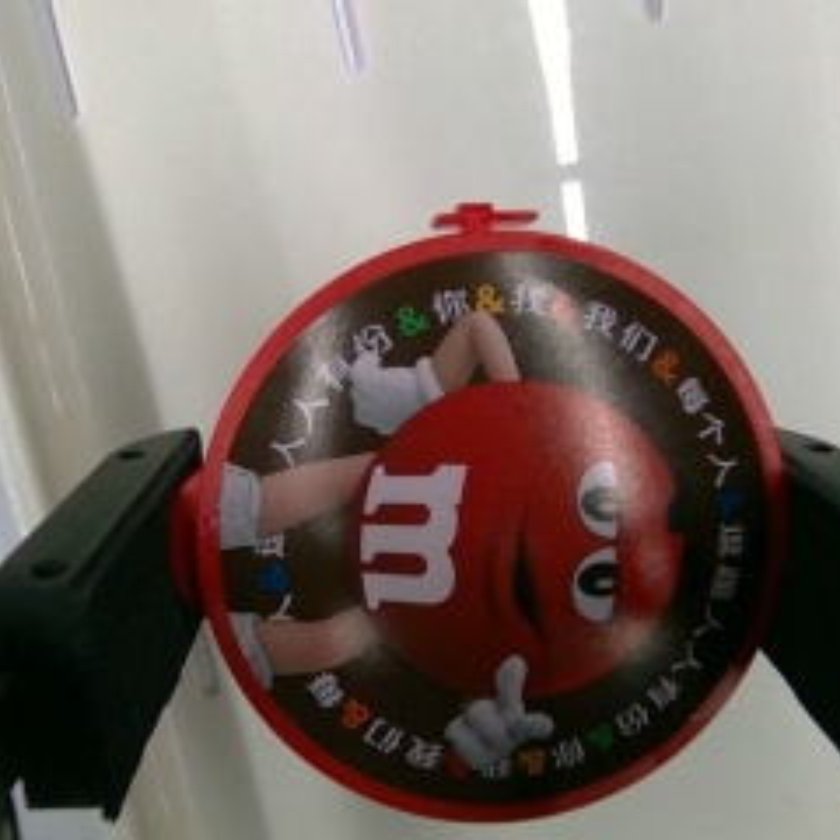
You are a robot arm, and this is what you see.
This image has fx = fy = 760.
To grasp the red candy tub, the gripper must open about 61 millimetres.
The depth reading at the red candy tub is 77 millimetres.
